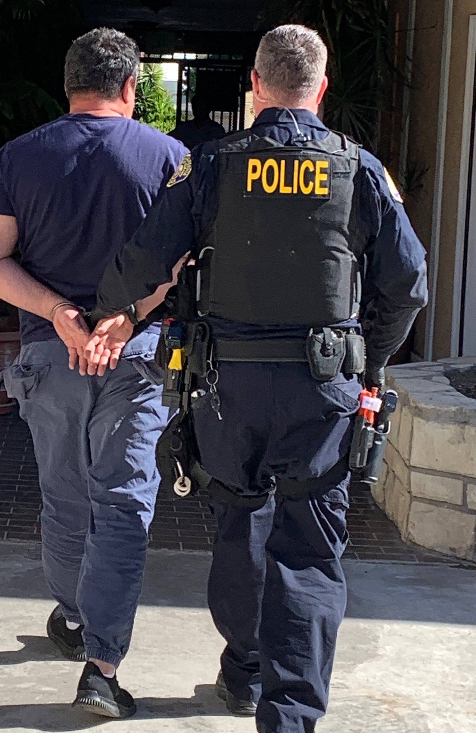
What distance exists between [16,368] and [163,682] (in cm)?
102

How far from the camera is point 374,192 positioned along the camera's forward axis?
322 cm

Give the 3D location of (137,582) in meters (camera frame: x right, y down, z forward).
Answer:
(-0.28, 0.60, 3.57)

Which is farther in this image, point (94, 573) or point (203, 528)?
point (203, 528)

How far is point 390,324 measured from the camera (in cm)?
338

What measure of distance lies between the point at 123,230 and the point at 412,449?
2.05 meters

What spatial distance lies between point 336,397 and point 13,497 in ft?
9.44

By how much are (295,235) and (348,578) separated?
79.6 inches

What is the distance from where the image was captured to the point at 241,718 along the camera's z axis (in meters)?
3.61

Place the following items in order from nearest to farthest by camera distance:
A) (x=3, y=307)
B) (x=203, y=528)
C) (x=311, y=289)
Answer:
(x=311, y=289)
(x=203, y=528)
(x=3, y=307)

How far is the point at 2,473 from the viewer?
6197 mm

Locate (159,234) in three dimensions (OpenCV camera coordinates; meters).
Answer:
(-0.20, -0.34, 3.26)

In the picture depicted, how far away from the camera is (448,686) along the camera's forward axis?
390cm

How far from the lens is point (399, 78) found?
9056mm

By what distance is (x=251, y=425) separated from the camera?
3236mm

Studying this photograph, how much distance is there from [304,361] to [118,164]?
2.75 feet

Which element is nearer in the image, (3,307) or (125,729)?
(125,729)

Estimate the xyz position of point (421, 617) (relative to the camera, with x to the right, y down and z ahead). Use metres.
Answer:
(0.63, 0.86, 4.47)

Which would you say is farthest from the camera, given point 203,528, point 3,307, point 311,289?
point 3,307

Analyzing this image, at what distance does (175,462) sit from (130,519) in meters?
0.25

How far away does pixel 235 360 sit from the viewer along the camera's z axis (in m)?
3.25

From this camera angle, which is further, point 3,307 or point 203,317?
point 3,307

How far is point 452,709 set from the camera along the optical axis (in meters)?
3.75
